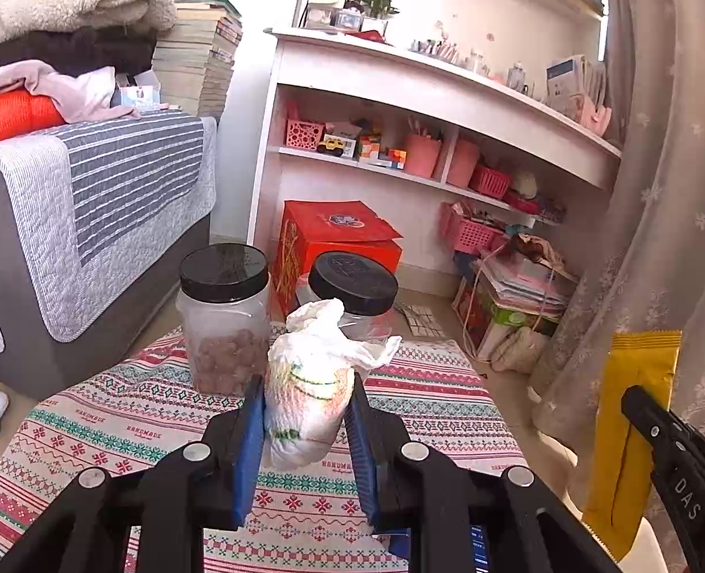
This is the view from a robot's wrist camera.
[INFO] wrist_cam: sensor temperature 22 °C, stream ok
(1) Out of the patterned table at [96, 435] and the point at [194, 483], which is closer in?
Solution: point at [194, 483]
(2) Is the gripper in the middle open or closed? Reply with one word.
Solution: Closed
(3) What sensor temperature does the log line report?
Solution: 22 °C
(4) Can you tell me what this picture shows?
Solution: A black two-fingered gripper holds a crumpled white bundle over a table with a patterned cloth and two black-lidded jars, in a room with a bed, shelves and curtains.
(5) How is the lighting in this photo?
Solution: Bright, like daylight
